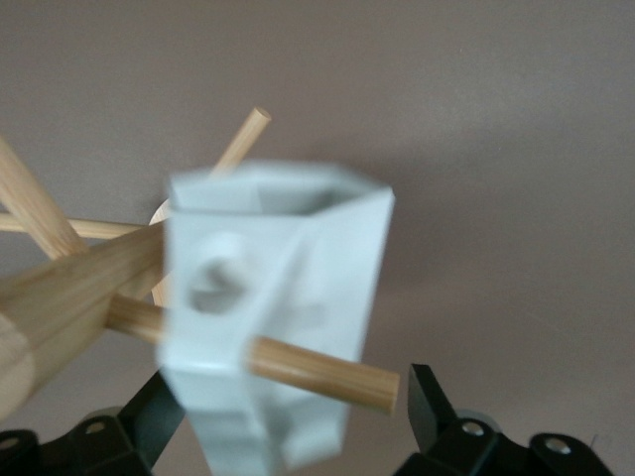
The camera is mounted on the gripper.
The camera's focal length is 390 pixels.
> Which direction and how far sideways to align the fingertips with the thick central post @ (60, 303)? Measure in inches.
1.9 in left
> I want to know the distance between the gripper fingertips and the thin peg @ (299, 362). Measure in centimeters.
8.0 cm
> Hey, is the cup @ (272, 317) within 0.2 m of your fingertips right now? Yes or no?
yes
